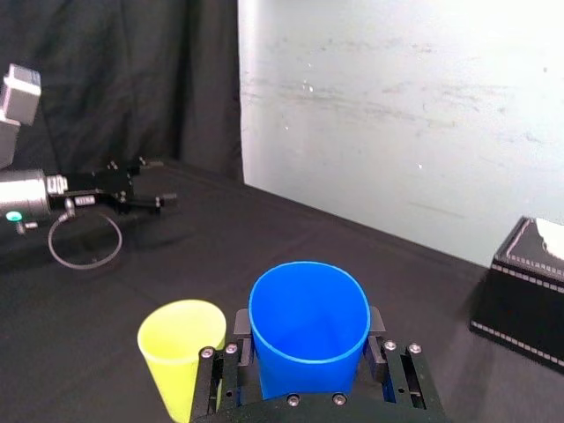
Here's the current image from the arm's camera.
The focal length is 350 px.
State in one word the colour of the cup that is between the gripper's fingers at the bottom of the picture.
Blue

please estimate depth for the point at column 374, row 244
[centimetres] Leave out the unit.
53.5

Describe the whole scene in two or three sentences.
A gripper at the bottom of the view holds a blue cup, with a yellow cup just to its left on a dark surface. Another robot arm with a black gripper and a looped cable reaches in from the left. Behind them are a black curtain and a scuffed whitish panel, and a black box with light stitching sits at the right.

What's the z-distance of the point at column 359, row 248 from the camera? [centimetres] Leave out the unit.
52.4

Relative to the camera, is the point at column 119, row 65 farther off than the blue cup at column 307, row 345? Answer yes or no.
yes

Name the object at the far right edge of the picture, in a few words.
a black box with light stitching

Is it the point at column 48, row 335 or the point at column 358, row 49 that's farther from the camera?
point at column 358, row 49

